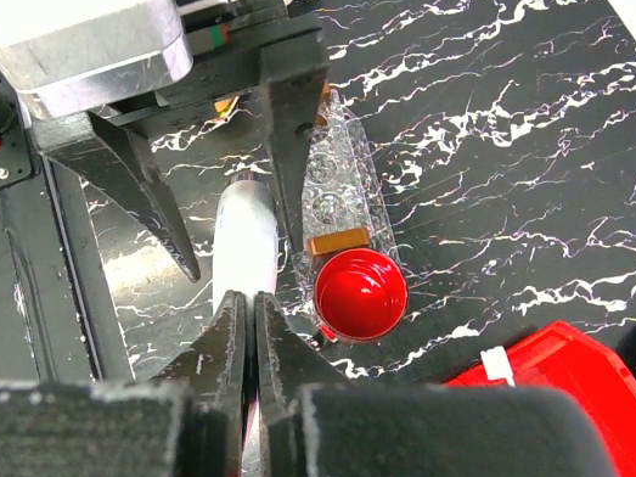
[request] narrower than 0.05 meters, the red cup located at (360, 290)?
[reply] no
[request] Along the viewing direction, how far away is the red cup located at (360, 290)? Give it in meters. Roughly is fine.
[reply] 0.48
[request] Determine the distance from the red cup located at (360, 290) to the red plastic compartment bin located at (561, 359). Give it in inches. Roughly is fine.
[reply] 9
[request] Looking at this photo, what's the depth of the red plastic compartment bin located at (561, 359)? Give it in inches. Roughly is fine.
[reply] 19
